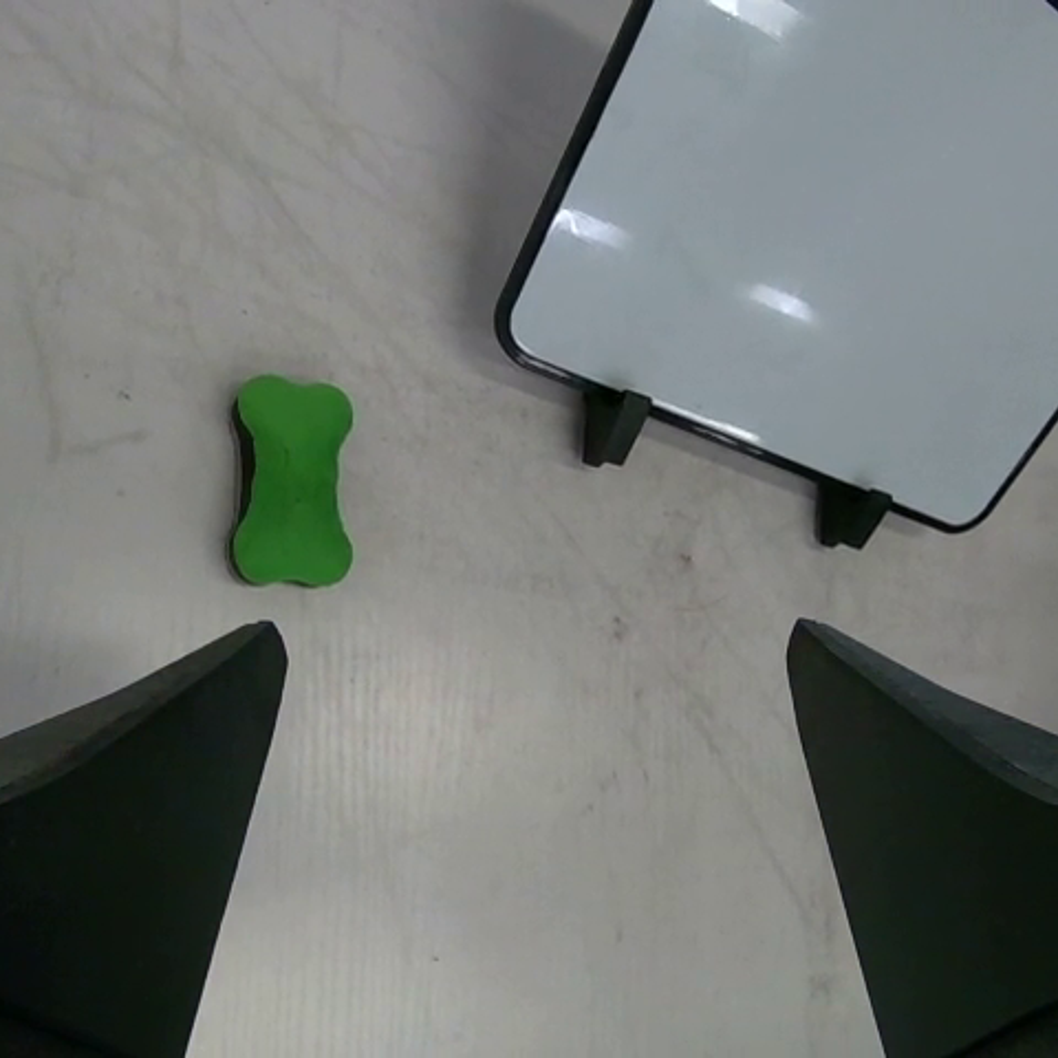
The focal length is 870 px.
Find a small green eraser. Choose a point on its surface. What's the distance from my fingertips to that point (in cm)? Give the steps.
Where the fingertips would meet: at (533, 642), depth ≈ 14.9 cm
Small green eraser: at (289, 428), depth ≈ 29.5 cm
Forward = object depth − fingertip depth = 29.5 − 14.9 = 14.6 cm
Right of the fingertips ≈ -8.5 cm
Down from the fingertips ≈ -5.6 cm
Distance = √(forward² + right² + down²) = √(14.6² + (-8.5)² + (-5.6)²) = 17.8 cm
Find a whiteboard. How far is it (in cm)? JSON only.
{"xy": [858, 232], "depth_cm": 35.3}
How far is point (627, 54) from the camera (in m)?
0.290
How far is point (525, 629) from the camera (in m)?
0.349
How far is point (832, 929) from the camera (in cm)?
40.6
